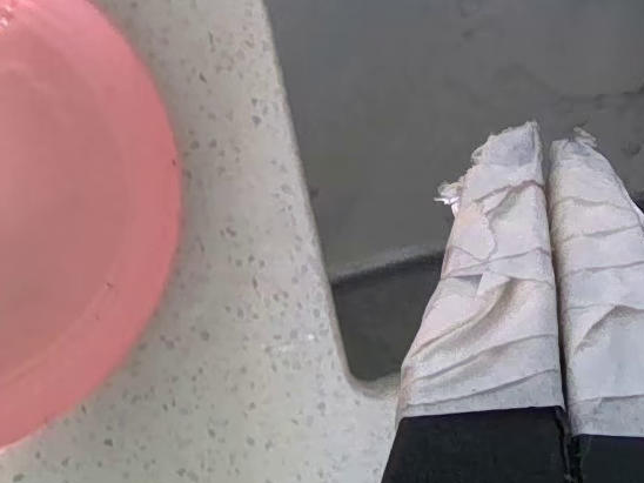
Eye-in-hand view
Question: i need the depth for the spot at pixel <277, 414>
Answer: roughly 34.9cm

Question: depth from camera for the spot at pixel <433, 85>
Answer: roughly 57.9cm

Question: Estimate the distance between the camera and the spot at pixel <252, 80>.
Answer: roughly 33.7cm

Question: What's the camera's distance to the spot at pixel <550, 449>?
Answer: roughly 7.1cm

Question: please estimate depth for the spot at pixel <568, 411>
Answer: roughly 7.6cm

